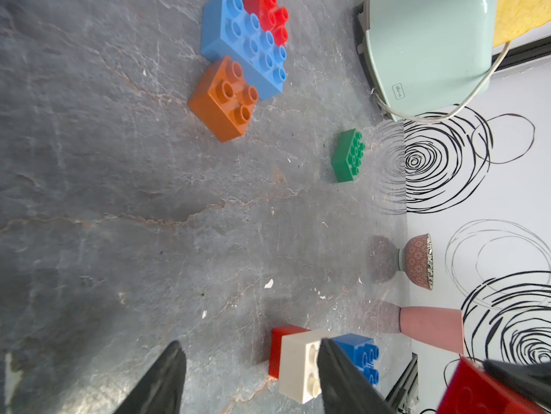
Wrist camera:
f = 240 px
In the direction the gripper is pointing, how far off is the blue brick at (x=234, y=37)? Approximately 0.109 meters
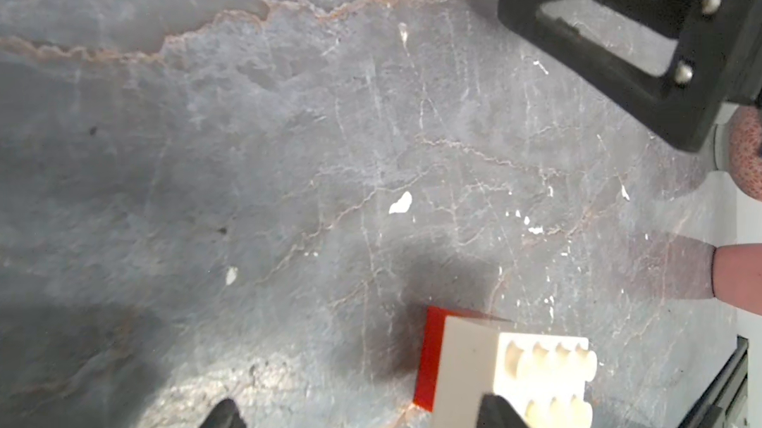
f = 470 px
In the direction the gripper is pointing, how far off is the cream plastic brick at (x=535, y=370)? Approximately 0.034 meters
